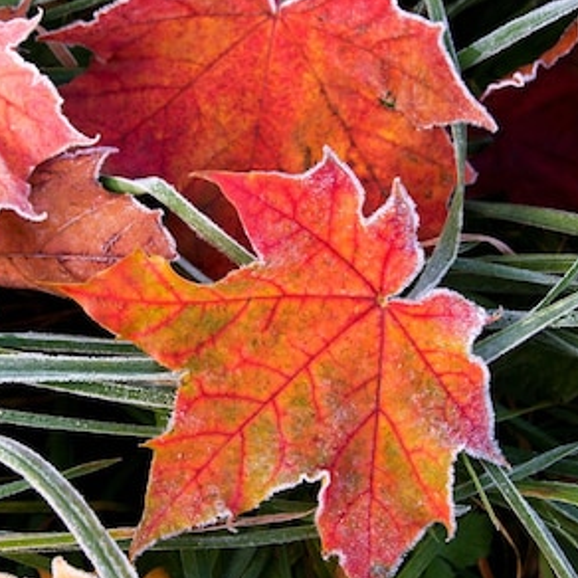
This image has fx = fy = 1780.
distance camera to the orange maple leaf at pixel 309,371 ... 40.7 centimeters
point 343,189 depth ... 39.9 centimeters
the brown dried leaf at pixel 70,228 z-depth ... 42.9 centimeters
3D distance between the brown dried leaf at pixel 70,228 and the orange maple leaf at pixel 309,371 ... 6.8 centimeters
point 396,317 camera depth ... 40.5 centimeters
